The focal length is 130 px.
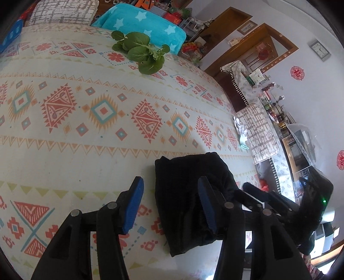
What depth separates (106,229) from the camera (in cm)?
5.6

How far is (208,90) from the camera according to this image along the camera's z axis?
55.2 centimetres

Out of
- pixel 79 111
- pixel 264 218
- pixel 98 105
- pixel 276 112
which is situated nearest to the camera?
pixel 264 218

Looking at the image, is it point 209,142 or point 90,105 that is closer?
point 90,105

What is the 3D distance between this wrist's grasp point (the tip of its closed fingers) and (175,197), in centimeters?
7.8

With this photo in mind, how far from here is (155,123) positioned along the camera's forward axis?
276 mm

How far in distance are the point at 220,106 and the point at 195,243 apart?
54.8 centimetres

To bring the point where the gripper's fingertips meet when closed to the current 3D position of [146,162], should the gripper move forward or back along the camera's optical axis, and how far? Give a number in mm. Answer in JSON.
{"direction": "forward", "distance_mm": 94}

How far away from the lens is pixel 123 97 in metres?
0.25

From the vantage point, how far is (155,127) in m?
0.27

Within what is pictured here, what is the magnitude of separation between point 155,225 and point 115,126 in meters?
0.18

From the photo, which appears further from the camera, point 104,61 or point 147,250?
point 104,61

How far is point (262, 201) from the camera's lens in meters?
0.14

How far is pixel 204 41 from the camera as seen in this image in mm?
2716

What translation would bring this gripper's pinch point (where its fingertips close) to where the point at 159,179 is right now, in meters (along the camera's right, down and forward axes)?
(-0.018, 0.018, 0.068)

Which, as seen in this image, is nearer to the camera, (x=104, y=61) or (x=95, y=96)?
(x=95, y=96)

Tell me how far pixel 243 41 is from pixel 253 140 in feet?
7.97

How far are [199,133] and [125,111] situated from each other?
20.9 cm

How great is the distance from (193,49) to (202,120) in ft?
10.55

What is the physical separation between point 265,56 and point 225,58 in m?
1.13

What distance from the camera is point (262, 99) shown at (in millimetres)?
1253

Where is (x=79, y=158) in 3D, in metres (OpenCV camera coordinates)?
(-0.133, 0.019, 0.157)

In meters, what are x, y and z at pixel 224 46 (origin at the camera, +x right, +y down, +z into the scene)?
(1.172, -2.152, 2.139)

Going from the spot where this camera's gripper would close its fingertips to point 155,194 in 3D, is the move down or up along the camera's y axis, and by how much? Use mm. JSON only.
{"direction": "down", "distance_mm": 42}

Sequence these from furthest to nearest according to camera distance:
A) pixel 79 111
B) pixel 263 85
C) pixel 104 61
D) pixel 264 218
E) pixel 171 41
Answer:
pixel 263 85, pixel 171 41, pixel 104 61, pixel 79 111, pixel 264 218

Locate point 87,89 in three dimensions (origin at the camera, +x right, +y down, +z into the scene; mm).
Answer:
(-163, -107, 204)

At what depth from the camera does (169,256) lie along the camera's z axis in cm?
16.6
